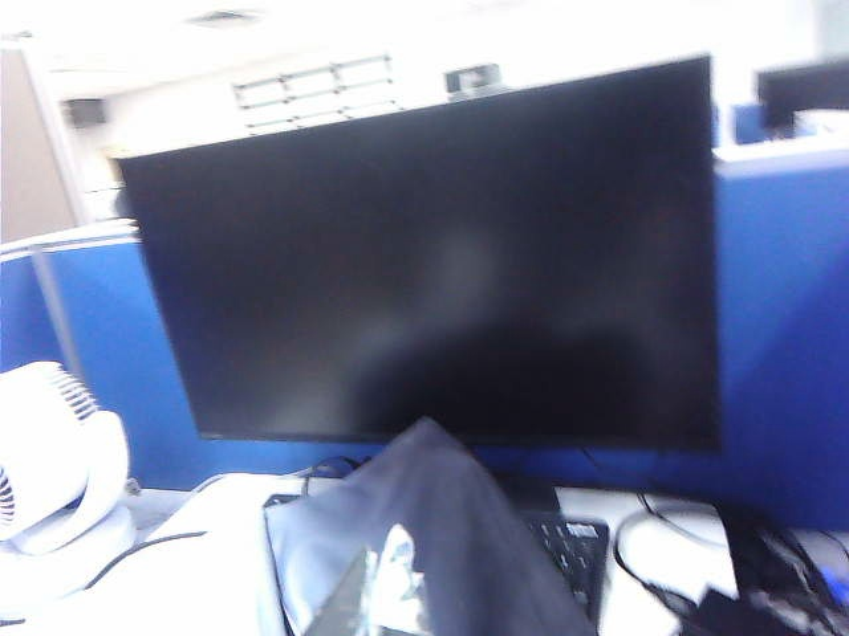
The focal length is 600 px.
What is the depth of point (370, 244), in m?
0.630
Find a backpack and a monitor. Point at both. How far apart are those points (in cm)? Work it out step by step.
Backpack: pixel (438, 530), depth ≈ 48.1 cm
Monitor: pixel (438, 265), depth ≈ 61.3 cm
Difference across the image ≈ 22.2 cm
Depth difference = 61.3 − 48.1 = 13.2 cm
Straight-line distance = √(difference across the image² + depth difference²) = √(22.2² + 13.2²) = 25.8 cm
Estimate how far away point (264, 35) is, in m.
4.045
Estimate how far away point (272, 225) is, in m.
0.661
